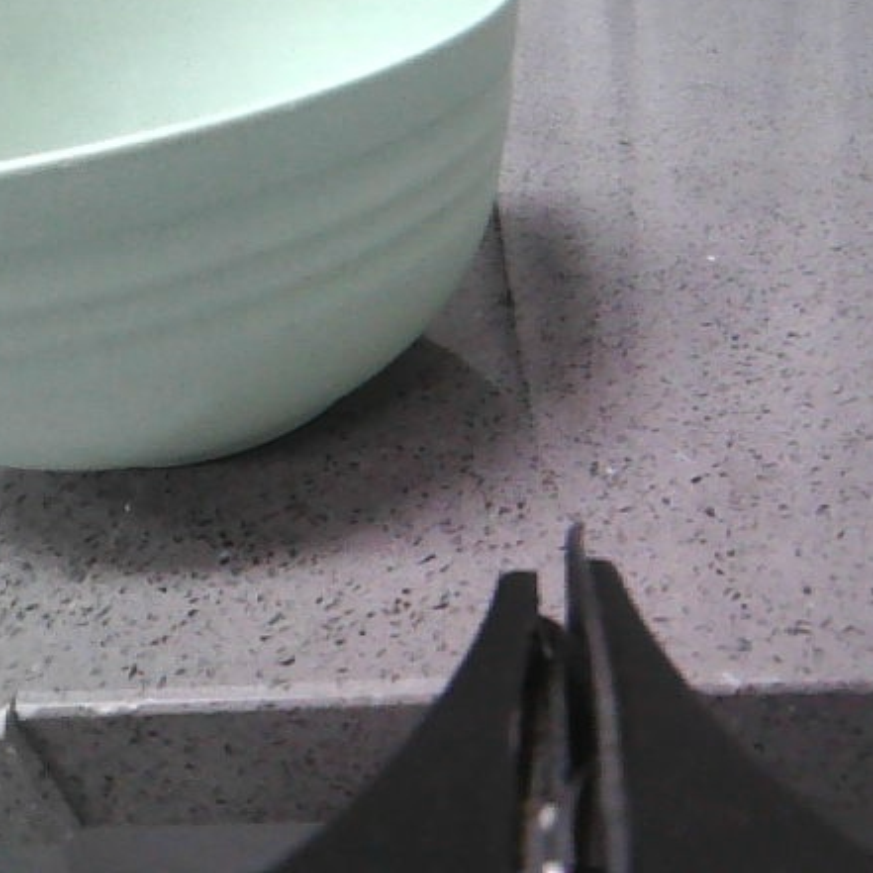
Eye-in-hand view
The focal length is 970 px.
Along the tool's pointing axis, how far past the tip is the bowl at (206, 165)? In millimetres, please. Tell me briefly. Looks like 61 mm.
How big is the sideways gap from the hand to the bowl at (206, 165), and which way? In millimetres, please. Tell me briefly. Approximately 57 mm left.
